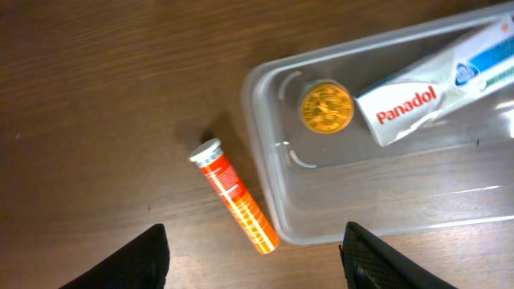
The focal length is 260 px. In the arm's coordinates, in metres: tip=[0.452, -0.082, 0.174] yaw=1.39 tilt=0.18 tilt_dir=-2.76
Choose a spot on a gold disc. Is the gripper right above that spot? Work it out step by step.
Gold disc: at (327, 103)
Where the gripper would land: (272, 124)
Offset right in the picture ≈ 0.044 m
Offset up in the picture ≈ 0.030 m
Picture right, in the arm's axes = (cos(yaw), sin(yaw)) = (cos(1.39), sin(1.39)) = (0.180, 0.984)
Picture up, in the arm's axes = (-sin(yaw), cos(yaw)) = (-0.984, 0.180)
Move = offset right * picture right + offset up * picture up = 0.044 * (0.180, 0.984) + 0.030 * (-0.984, 0.180) = (-0.022, 0.049) m
New position = tip + move = (0.452, -0.082) + (-0.022, 0.049) = (0.430, -0.033) m
Distance to move = sqrt((-0.022)^2 + 0.049^2) = 0.054 m
Lined up (within 0.02 m)? 0.054 >= 0.02, so no
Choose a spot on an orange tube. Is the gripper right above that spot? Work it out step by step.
Orange tube: at (207, 156)
Where the gripper would land: (272, 124)
Offset right in the picture ≈ -0.061 m
Offset up in the picture ≈ -0.026 m
Picture right, in the arm's axes = (cos(yaw), sin(yaw)) = (cos(1.39), sin(1.39)) = (0.180, 0.984)
Picture up, in the arm's axes = (-sin(yaw), cos(yaw)) = (-0.984, 0.180)
Move = offset right * picture right + offset up * picture up = -0.061 * (0.180, 0.984) + (-0.026) * (-0.984, 0.180) = (0.015, -0.065) m
New position = tip + move = (0.452, -0.082) + (0.015, -0.065) = (0.467, -0.147) m
Distance to move = sqrt(0.015^2 + (-0.065)^2) = 0.067 m
Lined up (within 0.02 m)? 0.067 >= 0.02, so no
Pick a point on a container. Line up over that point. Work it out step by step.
Container: at (427, 183)
Where the gripper would land: (272, 124)
Offset right in the picture ≈ 0.166 m
Offset up in the picture ≈ -0.057 m
Picture right, in the arm's axes = (cos(yaw), sin(yaw)) = (cos(1.39), sin(1.39)) = (0.180, 0.984)
Picture up, in the arm's axes = (-sin(yaw), cos(yaw)) = (-0.984, 0.180)
Move = offset right * picture right + offset up * picture up = 0.166 * (0.180, 0.984) + (-0.057) * (-0.984, 0.180) = (0.086, 0.153) m
New position = tip + move = (0.452, -0.082) + (0.086, 0.153) = (0.538, 0.071) m
Distance to move = sqrt(0.086^2 + 0.153^2) = 0.176 m
Already lined up (within 0.02 m)? 0.176 >= 0.02, so no
